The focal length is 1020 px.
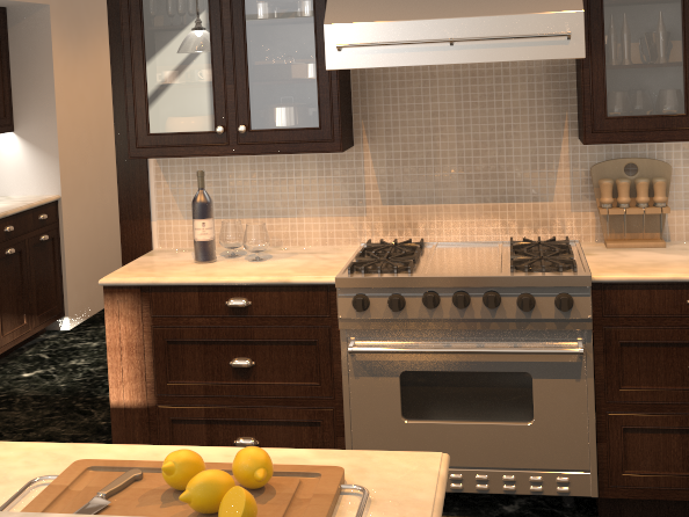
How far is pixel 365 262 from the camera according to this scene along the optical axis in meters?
3.93

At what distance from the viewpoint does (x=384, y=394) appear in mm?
3896

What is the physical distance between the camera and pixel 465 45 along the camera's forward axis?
3619 mm

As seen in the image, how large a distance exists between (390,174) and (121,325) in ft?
4.16

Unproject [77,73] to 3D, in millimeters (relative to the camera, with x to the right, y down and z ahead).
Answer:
(-1852, -1271, 6943)

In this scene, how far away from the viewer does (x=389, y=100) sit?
4.30 meters

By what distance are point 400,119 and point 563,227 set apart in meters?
0.80

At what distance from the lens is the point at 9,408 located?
5383 millimetres

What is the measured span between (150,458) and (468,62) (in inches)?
79.4

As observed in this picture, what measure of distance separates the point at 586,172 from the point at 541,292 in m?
0.77

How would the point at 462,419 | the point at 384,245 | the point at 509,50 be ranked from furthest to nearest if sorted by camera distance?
the point at 384,245 → the point at 462,419 → the point at 509,50

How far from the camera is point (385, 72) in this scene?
168 inches

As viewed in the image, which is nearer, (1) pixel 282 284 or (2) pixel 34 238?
(1) pixel 282 284

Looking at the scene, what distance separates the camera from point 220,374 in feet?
13.2

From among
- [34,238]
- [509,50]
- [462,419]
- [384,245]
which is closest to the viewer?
[509,50]

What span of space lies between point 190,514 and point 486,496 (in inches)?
97.0

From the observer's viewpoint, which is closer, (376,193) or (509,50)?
(509,50)

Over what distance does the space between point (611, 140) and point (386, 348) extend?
116cm

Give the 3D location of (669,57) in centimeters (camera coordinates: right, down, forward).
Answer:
(122, -75, 381)

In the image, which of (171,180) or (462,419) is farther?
(171,180)

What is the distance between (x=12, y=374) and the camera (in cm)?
596

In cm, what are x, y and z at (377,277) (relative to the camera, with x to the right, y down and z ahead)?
(12, 7, 376)

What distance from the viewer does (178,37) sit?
409 centimetres
